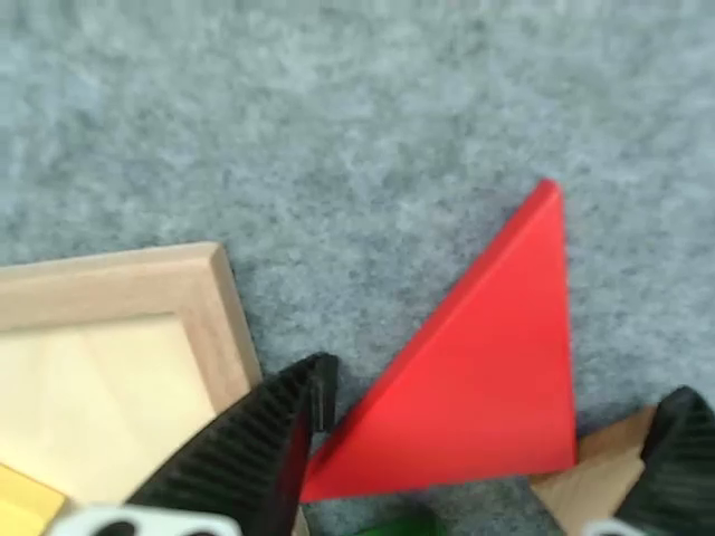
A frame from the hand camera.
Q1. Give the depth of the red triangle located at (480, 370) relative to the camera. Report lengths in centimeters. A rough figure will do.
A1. Depth: 10 cm.

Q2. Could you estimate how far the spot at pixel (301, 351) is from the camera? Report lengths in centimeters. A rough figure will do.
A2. About 11 cm from the camera.

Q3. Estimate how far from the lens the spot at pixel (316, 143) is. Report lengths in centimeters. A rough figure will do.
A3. About 9 cm from the camera.

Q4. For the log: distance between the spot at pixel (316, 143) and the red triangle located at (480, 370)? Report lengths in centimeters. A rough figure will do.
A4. My estimate is 6 cm.

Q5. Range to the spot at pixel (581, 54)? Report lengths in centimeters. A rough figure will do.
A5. About 9 cm from the camera.

